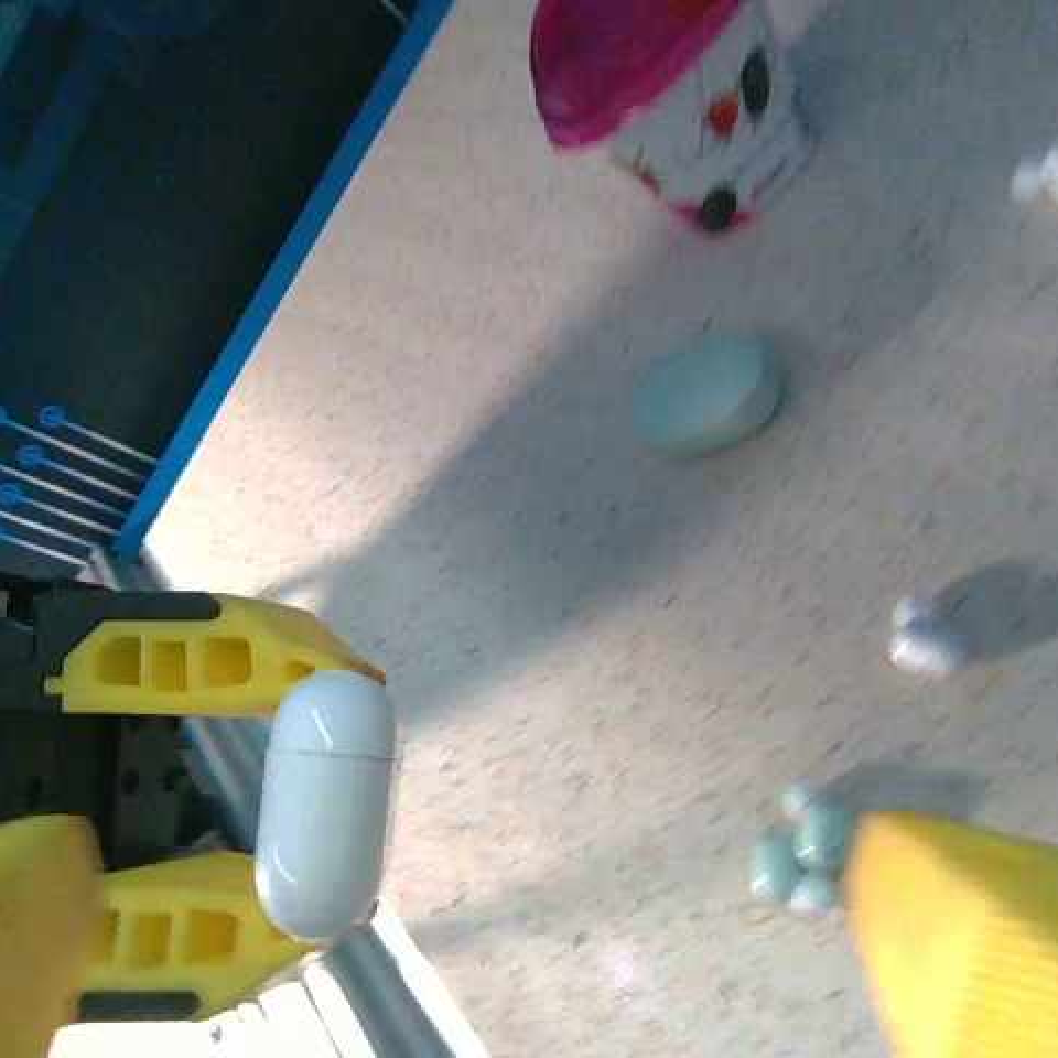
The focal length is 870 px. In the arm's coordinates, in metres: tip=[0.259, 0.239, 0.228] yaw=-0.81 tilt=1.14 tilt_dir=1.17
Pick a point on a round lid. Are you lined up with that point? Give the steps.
Round lid: pixel (605, 56)
Going straight down, the gripper lands at: (985, 962)
Offset right in the image ≈ -0.018 m
Offset up in the image ≈ 0.302 m
Image right, in the arm's axes = (cos(yaw), sin(yaw)) = (cos(-0.81), sin(-0.81)) = (0.689, -0.724)
Image up, in the arm's axes = (-sin(yaw), cos(yaw)) = (0.724, 0.689)
Move = offset right * image right + offset up * image up = -0.018 * (0.689, -0.724) + 0.302 * (0.724, 0.689) = (0.206, 0.221) m
Target = tip + move = (0.259, 0.239) + (0.206, 0.221) = (0.465, 0.460) m
Distance to move = sqrt(0.206^2 + 0.221^2) = 0.302 m
Lined up (within 0.02 m)? 0.302 >= 0.02, so no
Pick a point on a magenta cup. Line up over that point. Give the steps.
Magenta cup: pixel (679, 87)
Going straight down, the gripper lands at: (985, 962)
Offset right in the image ≈ 0.001 m
Offset up in the image ≈ 0.288 m
Image right, in the arm's axes = (cos(yaw), sin(yaw)) = (cos(-0.81), sin(-0.81)) = (0.689, -0.724)
Image up, in the arm's axes = (-sin(yaw), cos(yaw)) = (0.724, 0.689)
Move = offset right * image right + offset up * image up = 0.001 * (0.689, -0.724) + 0.288 * (0.724, 0.689) = (0.209, 0.198) m
Target = tip + move = (0.259, 0.239) + (0.209, 0.198) = (0.468, 0.437) m
Distance to move = sqrt(0.209^2 + 0.198^2) = 0.288 m
Lined up already (within 0.02 m)? 0.288 >= 0.02, so no
